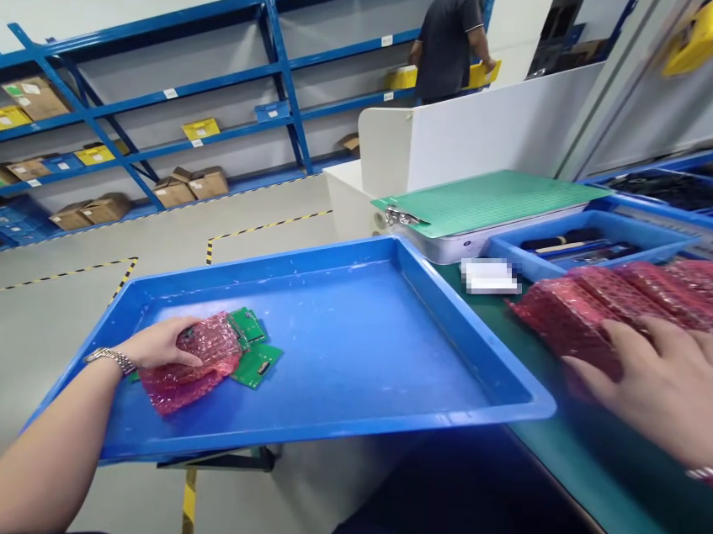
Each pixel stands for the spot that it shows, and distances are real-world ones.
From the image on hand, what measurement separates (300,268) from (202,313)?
21.9 centimetres

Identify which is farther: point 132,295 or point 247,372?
point 132,295

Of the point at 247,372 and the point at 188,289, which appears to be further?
the point at 188,289

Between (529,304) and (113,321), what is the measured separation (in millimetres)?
644

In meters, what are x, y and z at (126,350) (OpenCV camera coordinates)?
(-0.270, 0.132, 0.254)

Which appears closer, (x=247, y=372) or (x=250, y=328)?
(x=247, y=372)

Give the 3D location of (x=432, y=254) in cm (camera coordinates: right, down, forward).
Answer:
(13.3, -3.1, 54.0)

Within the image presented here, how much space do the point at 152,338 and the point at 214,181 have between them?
10.229ft

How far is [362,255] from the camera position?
1.745 feet

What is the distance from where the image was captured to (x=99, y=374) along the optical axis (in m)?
0.217

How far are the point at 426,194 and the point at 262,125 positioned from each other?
2749mm

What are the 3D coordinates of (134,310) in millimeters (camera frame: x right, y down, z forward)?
(-432, 114, 427)

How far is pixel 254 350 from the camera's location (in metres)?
0.379

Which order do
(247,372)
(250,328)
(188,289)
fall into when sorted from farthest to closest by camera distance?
(188,289) > (250,328) > (247,372)

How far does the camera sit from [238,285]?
50.2 centimetres

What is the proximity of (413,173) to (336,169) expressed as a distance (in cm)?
50.1

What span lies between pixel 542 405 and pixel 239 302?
430 millimetres

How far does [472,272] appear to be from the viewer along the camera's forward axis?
19.52 inches

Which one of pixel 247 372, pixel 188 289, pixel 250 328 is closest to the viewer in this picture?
pixel 247 372

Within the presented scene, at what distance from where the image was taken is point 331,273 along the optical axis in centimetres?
52.1

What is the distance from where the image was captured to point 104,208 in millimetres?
2387

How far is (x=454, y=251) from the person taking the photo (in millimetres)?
519

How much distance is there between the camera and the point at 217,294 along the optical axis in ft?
1.609
